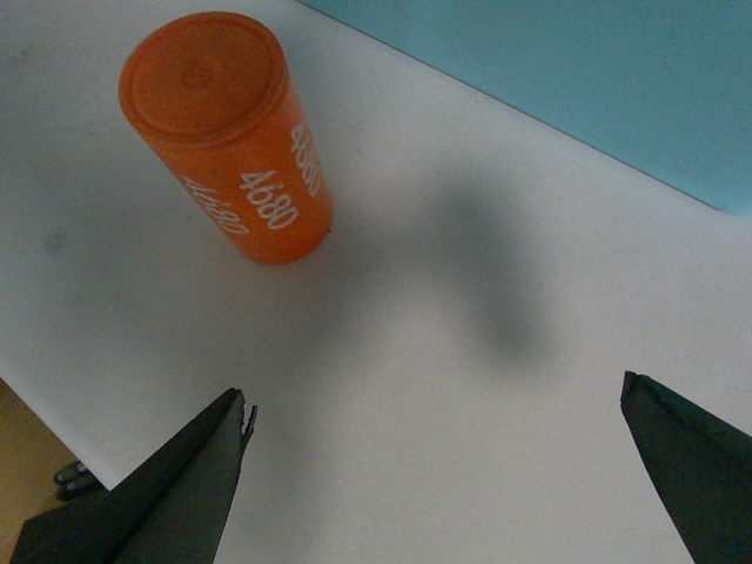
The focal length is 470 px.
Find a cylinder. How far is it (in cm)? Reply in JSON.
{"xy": [228, 135], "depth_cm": 11.9}
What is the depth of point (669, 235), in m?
0.19
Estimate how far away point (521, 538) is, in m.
0.15
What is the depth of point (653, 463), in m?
0.09
